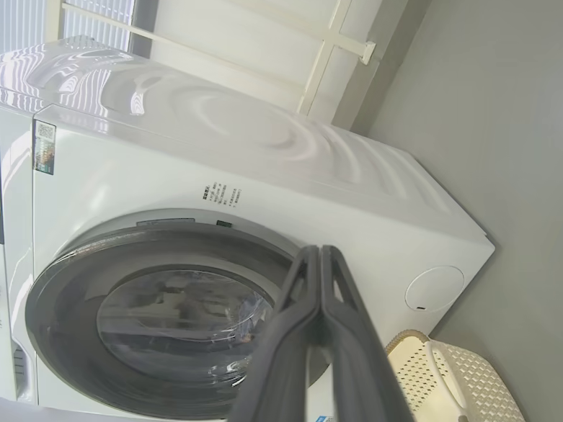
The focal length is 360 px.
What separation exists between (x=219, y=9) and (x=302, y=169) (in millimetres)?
934

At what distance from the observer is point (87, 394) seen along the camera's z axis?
622 mm

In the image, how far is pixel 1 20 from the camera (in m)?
1.324

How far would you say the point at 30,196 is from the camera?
46.4 centimetres

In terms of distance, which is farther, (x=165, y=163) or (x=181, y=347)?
(x=181, y=347)

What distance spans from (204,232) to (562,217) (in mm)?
516

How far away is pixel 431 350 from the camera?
482 mm

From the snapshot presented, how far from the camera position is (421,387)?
63.0 cm

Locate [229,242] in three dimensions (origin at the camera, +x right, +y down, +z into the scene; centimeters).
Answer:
(-6.8, 4.1, 46.6)

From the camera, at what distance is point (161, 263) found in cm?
49.4

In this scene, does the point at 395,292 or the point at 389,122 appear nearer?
the point at 395,292

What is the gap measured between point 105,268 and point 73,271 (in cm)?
3.7

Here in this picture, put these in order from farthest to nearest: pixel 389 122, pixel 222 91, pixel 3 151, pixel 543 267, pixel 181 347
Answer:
pixel 389 122 → pixel 222 91 → pixel 181 347 → pixel 543 267 → pixel 3 151

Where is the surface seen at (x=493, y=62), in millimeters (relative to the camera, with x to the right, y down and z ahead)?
(454, -321, 734)

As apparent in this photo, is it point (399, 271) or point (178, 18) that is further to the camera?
point (178, 18)

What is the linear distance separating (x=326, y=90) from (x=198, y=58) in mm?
479

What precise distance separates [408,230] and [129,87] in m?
0.496

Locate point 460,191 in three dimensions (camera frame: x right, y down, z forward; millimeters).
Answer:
(377, -43, 722)

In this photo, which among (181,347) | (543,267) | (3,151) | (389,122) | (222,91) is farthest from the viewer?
(389,122)

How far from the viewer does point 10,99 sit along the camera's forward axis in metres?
0.424

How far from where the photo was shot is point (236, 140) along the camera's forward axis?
569mm

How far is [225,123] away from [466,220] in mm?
478

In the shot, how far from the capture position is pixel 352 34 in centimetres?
132.0
